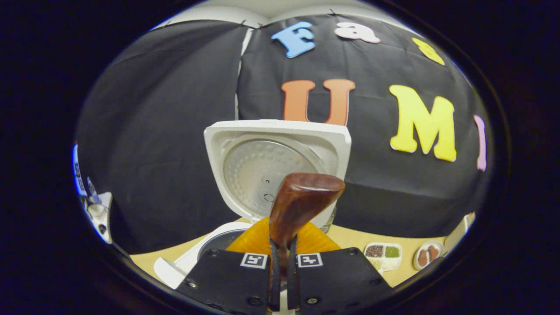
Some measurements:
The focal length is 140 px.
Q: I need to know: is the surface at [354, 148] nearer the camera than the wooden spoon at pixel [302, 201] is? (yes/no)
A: no
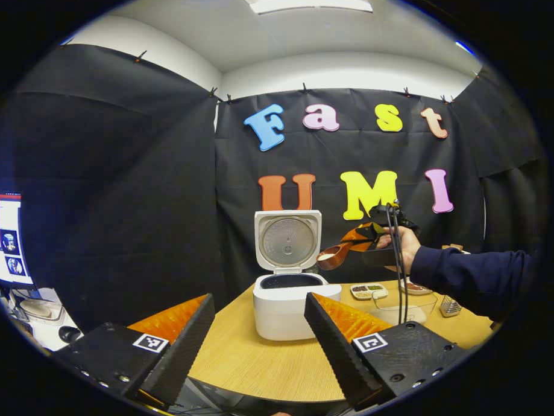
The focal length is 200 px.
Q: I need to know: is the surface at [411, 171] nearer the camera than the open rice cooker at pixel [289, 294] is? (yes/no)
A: no
